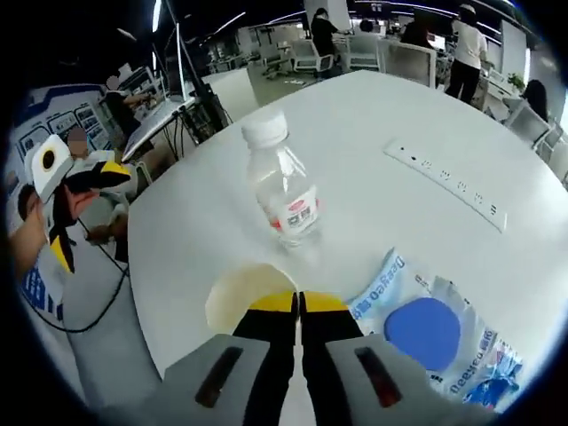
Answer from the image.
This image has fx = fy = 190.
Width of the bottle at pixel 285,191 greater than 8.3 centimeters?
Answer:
No.
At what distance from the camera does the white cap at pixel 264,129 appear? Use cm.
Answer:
11.5
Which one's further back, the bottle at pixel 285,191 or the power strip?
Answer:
power strip
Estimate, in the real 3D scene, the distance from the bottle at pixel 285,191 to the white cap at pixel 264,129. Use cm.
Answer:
5.4
